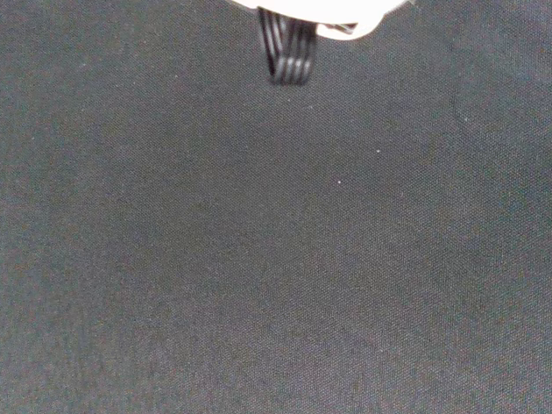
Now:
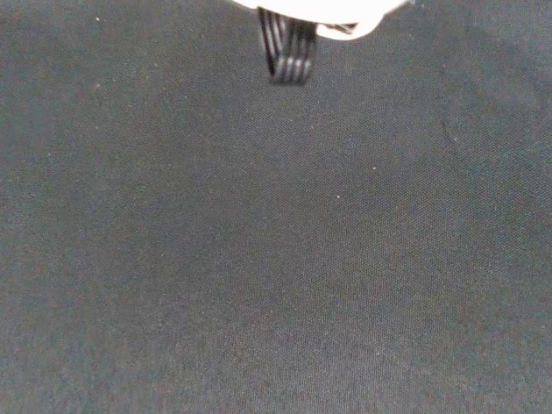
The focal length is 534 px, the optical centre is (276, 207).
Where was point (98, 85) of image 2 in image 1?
[84, 64]
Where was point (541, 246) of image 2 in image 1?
out of view
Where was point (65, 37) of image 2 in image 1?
[49, 13]
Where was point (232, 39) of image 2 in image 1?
[226, 13]
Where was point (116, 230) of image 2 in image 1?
[103, 218]
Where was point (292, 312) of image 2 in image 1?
[289, 306]
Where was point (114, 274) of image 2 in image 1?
[101, 266]
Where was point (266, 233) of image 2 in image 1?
[262, 222]
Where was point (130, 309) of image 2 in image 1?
[119, 302]
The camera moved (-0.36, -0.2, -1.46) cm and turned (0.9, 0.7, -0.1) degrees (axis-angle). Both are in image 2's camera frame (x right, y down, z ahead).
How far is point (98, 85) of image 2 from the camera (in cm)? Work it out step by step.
In image 1: (84, 64)
Lens distortion: small
Without the rotation = (84, 64) rotated by (-0.9, -0.7, 0.1) degrees = (78, 72)
Parallax in x = 78 - 98 = -20 px
Pixels from centre = 78 - 276 = -198 px
Depth = (focal length * move right - pixels from centre * move ahead) / parallax = (534 * (-0.36) - (-198) * (-1.46)) / (-20) = (-192.24 - 289.08) / (-20) = -481.32 / (-20) = 24.1 cm
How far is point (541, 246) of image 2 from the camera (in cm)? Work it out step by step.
In image 1: out of view, so can't triangulate
Estimated depth: about 20.4 cm
